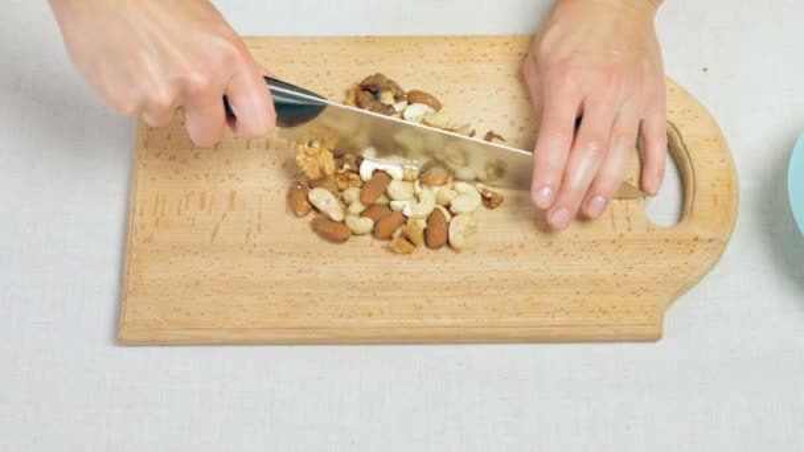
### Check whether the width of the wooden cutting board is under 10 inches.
Yes

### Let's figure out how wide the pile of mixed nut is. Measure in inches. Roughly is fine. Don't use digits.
Five inches

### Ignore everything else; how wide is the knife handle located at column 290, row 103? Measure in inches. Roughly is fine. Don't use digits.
One inch

